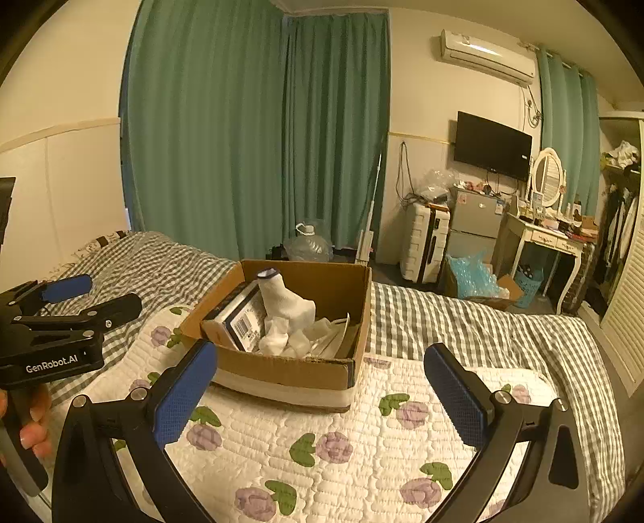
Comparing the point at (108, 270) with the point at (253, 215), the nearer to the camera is the point at (108, 270).
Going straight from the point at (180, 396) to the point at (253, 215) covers seventy-three inches.
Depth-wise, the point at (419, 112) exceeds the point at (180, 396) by sixty inches.
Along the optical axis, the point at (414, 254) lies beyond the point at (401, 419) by fifty-six inches.
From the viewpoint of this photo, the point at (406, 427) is ten inches away.
